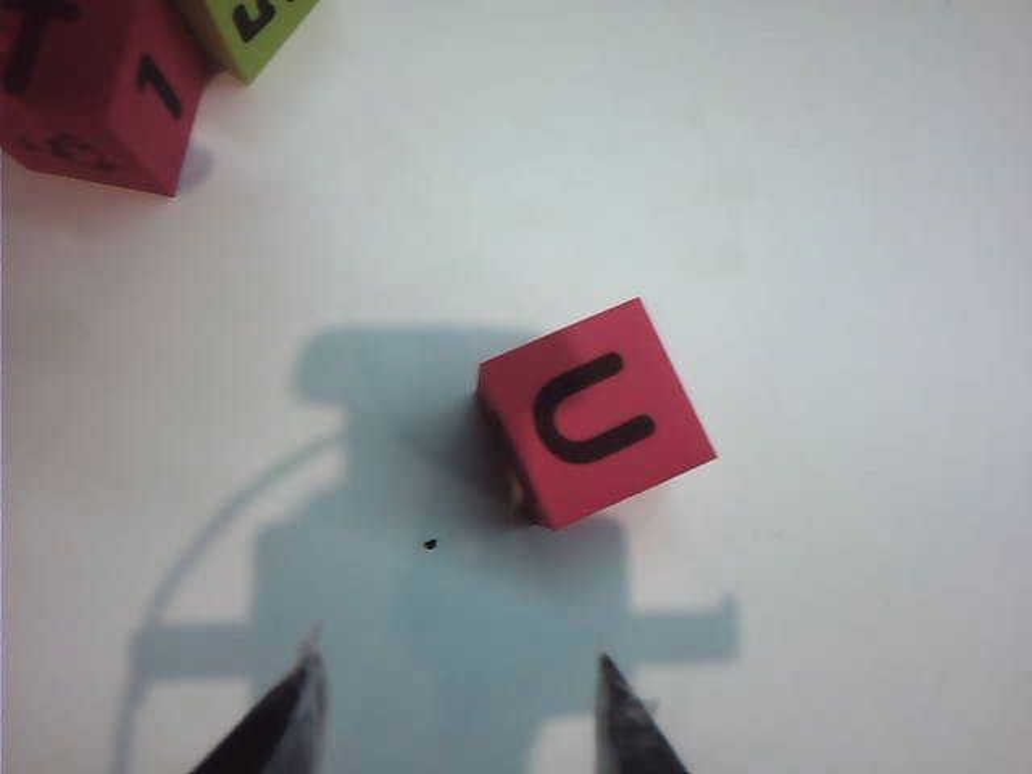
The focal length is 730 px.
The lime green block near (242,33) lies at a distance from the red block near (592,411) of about 16.8 cm.
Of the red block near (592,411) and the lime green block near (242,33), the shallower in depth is the red block.
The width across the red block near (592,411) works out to 5.1 cm.
